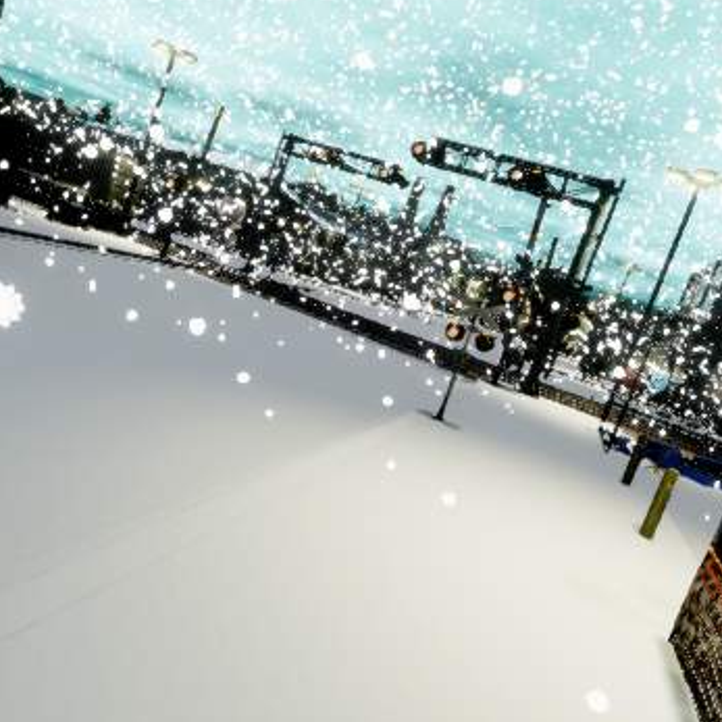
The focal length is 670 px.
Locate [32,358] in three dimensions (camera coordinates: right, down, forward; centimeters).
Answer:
(-491, -4, 947)

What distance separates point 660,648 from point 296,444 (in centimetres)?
529

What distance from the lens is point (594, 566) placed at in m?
8.85

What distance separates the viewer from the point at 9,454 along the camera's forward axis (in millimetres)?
6279

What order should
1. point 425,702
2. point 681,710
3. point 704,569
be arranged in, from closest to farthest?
point 425,702, point 681,710, point 704,569

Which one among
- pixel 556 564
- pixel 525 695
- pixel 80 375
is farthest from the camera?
pixel 80 375

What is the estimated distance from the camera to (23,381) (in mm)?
8407

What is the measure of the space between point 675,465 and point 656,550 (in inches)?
453

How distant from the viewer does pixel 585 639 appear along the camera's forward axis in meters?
6.56

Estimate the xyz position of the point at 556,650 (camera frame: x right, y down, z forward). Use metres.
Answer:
(1.67, 2.51, 6.11)

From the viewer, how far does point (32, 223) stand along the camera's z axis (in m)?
25.3

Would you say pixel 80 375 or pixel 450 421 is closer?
pixel 80 375

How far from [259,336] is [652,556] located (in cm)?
1219

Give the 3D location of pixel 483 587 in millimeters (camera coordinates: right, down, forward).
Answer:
(1175, 2230, 6844)

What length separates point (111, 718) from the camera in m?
3.36

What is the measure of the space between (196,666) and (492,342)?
11339 millimetres

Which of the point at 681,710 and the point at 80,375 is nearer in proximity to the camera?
the point at 681,710

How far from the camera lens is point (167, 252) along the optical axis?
33.7 meters

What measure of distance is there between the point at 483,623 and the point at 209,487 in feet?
10.0

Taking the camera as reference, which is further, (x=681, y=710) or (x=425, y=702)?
(x=681, y=710)

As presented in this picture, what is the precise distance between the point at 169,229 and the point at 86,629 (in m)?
28.8

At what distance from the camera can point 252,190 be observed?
219ft

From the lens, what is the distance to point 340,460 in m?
9.13
